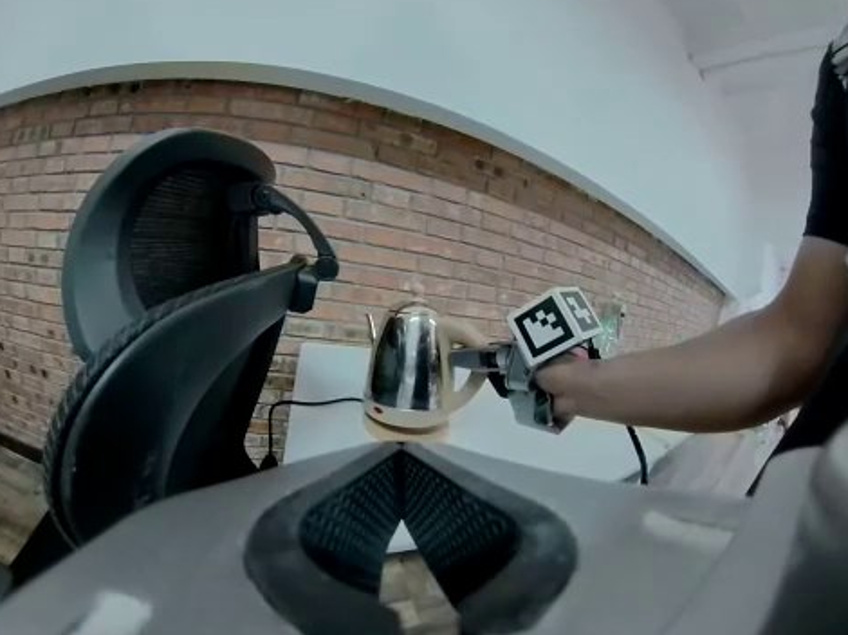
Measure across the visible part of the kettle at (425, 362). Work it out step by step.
Real span ~ 19.3 cm
Edges: (421, 430), (429, 308)
Span in the image = sqrt((429 - 421)**2 + (430 - 308)**2) = 122 px
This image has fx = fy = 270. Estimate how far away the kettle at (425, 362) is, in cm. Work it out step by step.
Depth = focal length * real span / span in the image = 270 * 19.3 / 122 = 42.7 cm
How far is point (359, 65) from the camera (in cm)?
53.6
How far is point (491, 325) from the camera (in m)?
0.945
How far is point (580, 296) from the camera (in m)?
0.291
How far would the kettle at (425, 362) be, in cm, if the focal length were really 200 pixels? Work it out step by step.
Depth = focal length * real span / span in the image = 200 * 19.3 / 122 = 31.6 cm
